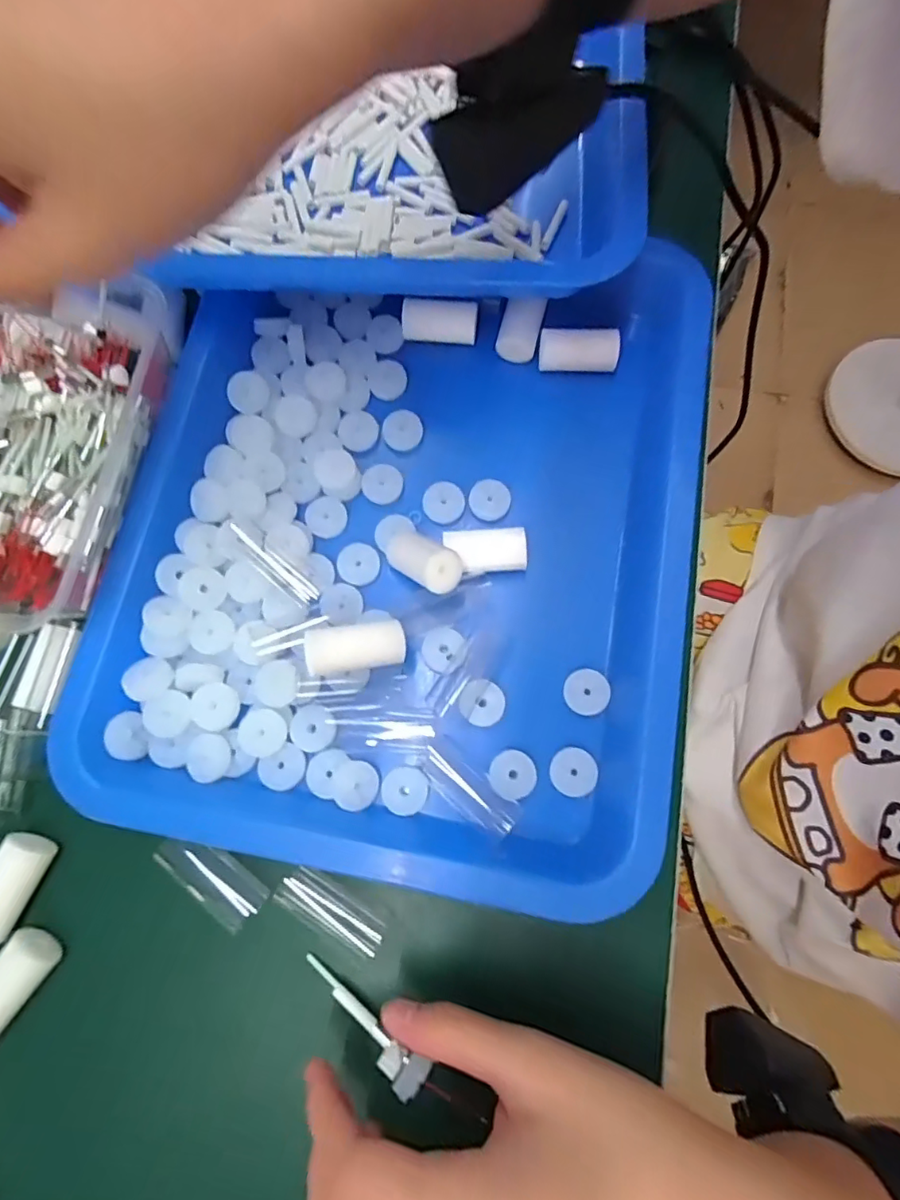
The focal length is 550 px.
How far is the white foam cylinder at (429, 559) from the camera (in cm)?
25.8
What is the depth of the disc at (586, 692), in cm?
25.7
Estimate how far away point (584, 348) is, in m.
0.288
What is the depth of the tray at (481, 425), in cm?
26.5
